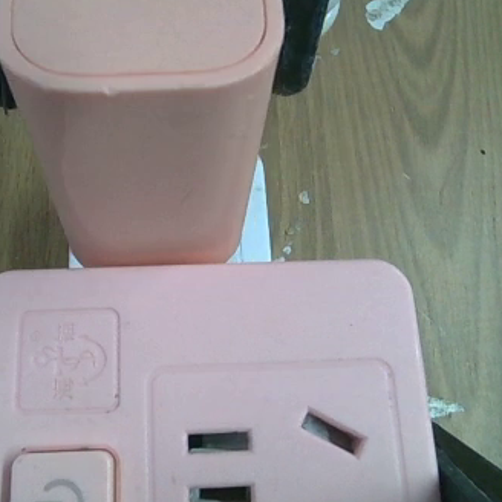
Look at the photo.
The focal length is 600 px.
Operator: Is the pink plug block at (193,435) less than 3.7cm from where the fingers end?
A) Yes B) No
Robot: A)
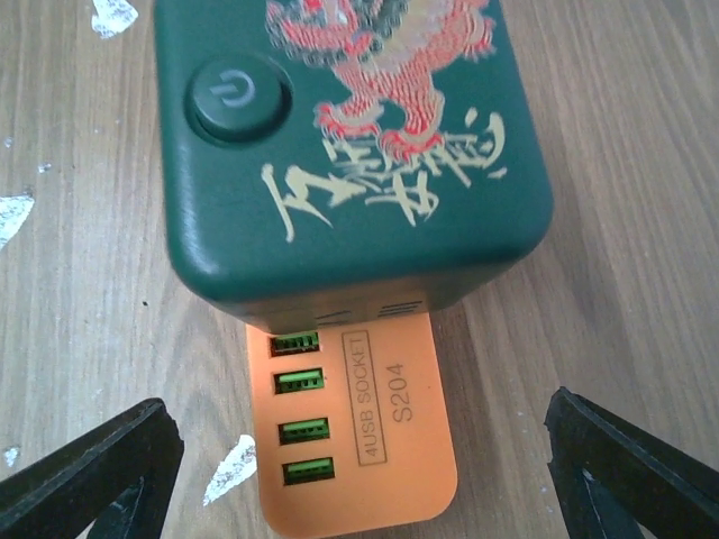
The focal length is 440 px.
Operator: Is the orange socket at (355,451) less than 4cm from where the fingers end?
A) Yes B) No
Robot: A)
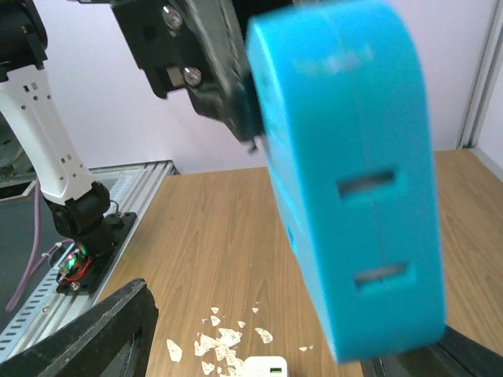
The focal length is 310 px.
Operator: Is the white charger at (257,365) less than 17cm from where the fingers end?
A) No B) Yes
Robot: A)
